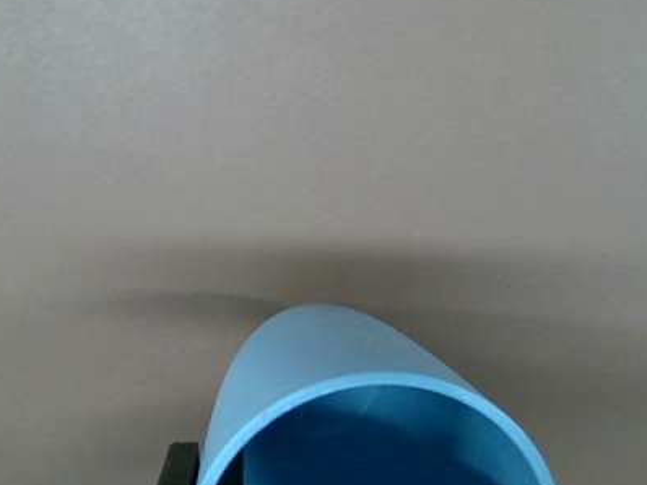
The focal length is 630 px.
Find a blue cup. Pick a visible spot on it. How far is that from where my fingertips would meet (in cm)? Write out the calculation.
Where the fingertips would meet: pixel (202, 481), depth ≈ 16.4 cm
Blue cup: pixel (358, 432), depth ≈ 22.1 cm
Forward = object depth - fingertip depth = 22.1 - 16.4 = 5.7 cm
Right of the fingertips ≈ 5.1 cm
Down from the fingertips ≈ 0.4 cm
Total distance = √(forward² + right² + down²) = √(5.7² + 5.1² + 0.4²) = 7.7 cm
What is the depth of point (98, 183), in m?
0.240
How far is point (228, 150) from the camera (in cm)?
23.7
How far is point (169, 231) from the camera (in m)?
0.243
